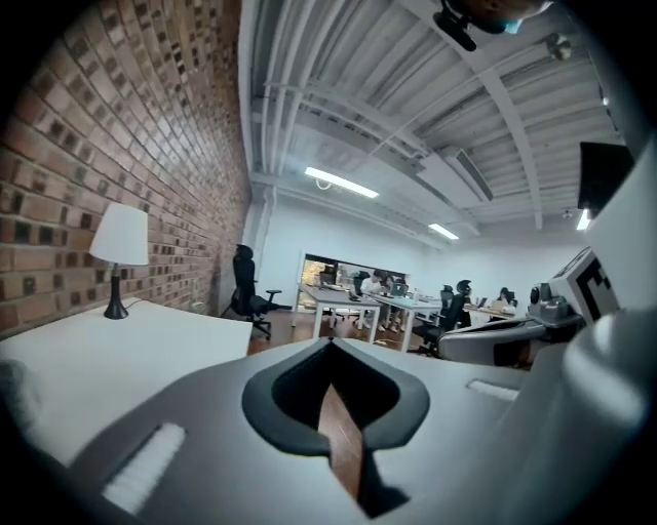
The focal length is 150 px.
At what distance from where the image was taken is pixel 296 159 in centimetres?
240.5

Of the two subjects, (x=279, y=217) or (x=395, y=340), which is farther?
(x=279, y=217)

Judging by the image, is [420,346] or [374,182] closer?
[420,346]

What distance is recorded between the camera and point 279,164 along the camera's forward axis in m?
2.11

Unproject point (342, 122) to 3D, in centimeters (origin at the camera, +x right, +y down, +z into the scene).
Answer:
(17.9, -176.4, 153.6)

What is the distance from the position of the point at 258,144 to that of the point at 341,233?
244.0 centimetres

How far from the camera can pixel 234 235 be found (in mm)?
2251

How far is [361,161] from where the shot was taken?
2.10 m

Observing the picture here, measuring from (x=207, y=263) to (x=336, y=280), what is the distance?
8.928ft

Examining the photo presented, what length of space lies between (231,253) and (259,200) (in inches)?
53.41

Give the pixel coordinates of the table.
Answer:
(92, 349)

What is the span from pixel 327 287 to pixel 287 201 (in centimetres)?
202.0

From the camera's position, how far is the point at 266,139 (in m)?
1.58

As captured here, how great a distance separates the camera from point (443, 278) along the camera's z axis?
12.651 feet

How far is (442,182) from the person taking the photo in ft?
6.17

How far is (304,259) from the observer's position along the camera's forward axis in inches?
129.98

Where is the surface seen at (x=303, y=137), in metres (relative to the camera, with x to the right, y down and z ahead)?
(-0.361, -1.843, 1.891)
